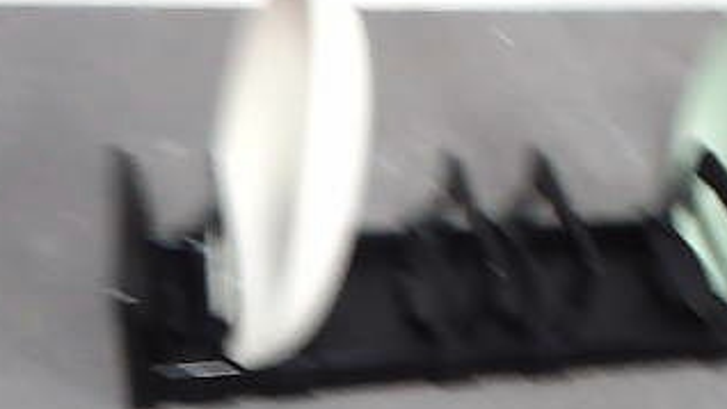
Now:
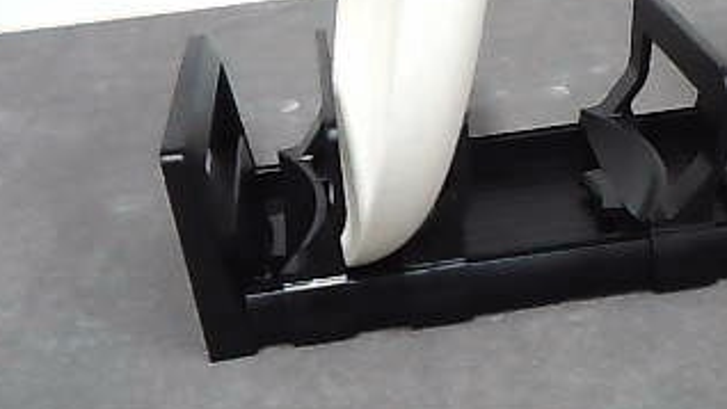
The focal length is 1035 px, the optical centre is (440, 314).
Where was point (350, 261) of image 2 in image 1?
[245, 366]
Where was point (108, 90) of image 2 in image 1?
[10, 100]
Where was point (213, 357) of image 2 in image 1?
out of view
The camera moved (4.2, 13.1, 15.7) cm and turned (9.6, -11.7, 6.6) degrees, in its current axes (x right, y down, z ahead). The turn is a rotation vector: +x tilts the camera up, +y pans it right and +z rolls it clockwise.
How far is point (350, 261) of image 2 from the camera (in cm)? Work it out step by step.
Same point in image 1: (245, 366)
Lens distortion: small
With the camera's turn undone = (245, 366) rotated by (-9.6, 11.7, -6.6) degrees = (474, 551)
Parallax in y = 551 - 261 = 290 px
Pixels from centre = 551 - 314 = 237 px
Depth = (focal length * move down - pixels from centre * move ahead) / parallax = (1035 * 13.1 - 237 * 15.7) / 290 = (13558.5 - 3720.9) / 290 = 9837.6 / 290 = 33.9 cm
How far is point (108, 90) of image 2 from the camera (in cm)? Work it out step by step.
Same point in image 1: (10, 100)
Lens distortion: small
With the camera's turn undone = (10, 100) rotated by (-9.6, 11.7, -6.6) degrees = (236, 319)
Parallax in y = 319 - 90 = 229 px
Pixels from centre = 319 - 314 = 5 px
Depth = (focal length * move down - pixels from centre * move ahead) / parallax = (1035 * 13.1 - 5 * 15.7) / 229 = (13558.5 - 78.5) / 229 = 13480 / 229 = 58.9 cm
